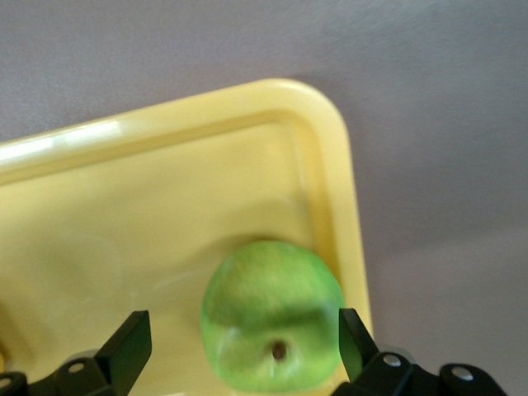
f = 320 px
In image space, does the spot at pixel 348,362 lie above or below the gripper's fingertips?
Below.

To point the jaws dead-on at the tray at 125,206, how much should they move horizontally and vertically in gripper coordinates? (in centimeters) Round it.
Left by 7 cm and up by 5 cm.

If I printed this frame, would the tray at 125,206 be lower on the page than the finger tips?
No.

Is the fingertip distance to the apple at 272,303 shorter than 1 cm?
No.

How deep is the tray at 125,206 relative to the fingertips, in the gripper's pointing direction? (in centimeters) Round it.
4 cm.

